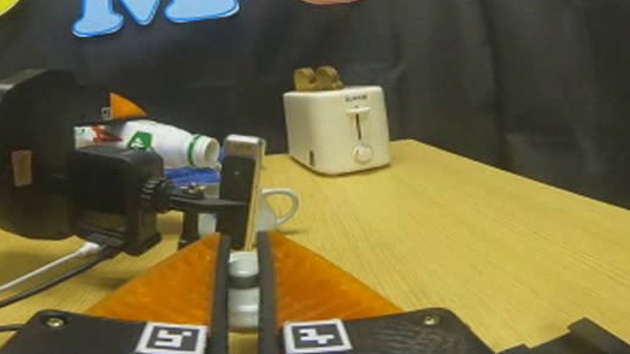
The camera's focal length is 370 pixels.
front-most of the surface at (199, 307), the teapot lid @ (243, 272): The surface at (199, 307).
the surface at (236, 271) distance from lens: 123 millimeters.
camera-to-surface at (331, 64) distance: 724 millimeters.
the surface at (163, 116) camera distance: 675 millimeters.
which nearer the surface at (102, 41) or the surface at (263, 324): The surface at (263, 324).
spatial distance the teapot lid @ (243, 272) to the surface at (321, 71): 521 millimeters.
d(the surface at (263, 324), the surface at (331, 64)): 707 millimeters.
